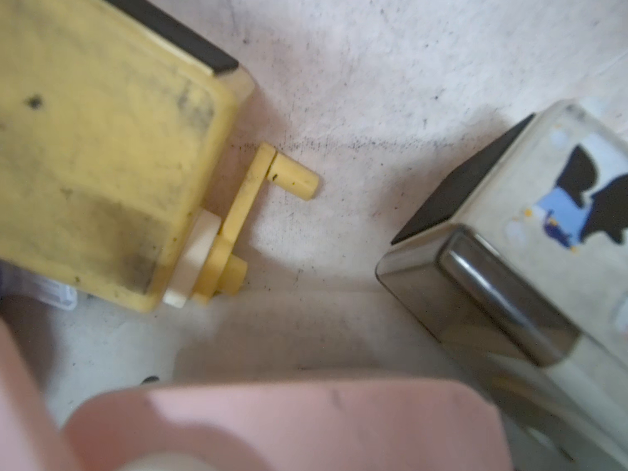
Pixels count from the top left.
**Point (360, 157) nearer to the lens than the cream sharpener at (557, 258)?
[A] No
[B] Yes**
[A] No

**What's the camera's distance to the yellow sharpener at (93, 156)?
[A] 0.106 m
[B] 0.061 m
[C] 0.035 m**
[B] 0.061 m

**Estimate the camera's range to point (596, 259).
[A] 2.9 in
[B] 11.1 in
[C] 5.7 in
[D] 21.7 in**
[A] 2.9 in

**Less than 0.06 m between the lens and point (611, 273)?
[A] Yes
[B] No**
[B] No

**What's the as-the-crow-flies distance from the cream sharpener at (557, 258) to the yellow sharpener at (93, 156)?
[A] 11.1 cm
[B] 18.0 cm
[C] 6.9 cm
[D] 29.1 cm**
[A] 11.1 cm

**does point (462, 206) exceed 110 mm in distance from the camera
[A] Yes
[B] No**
[B] No

